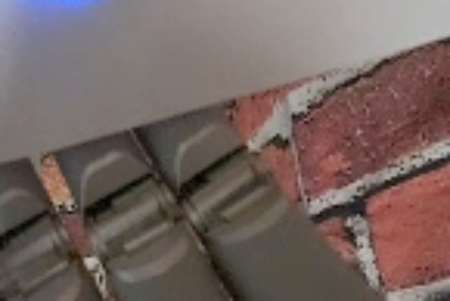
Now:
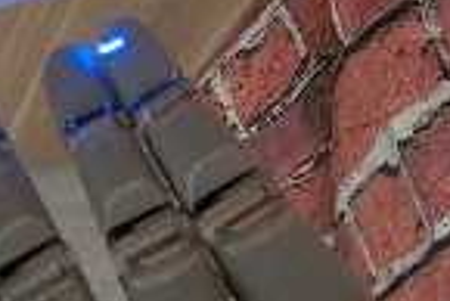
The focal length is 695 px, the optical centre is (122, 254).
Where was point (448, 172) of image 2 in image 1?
[331, 152]
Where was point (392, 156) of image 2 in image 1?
[285, 128]
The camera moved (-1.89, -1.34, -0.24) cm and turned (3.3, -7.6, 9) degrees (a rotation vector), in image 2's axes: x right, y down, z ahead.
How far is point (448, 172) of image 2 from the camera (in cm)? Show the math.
Match in image 1: (331, 152)
Lens distortion: small, but non-square pixels can throw off triangulation
Depth by eye ≈ 43.1 cm
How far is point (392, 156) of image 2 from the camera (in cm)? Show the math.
Match in image 1: (285, 128)
Lens distortion: small, but non-square pixels can throw off triangulation
Depth by eye ≈ 46.9 cm
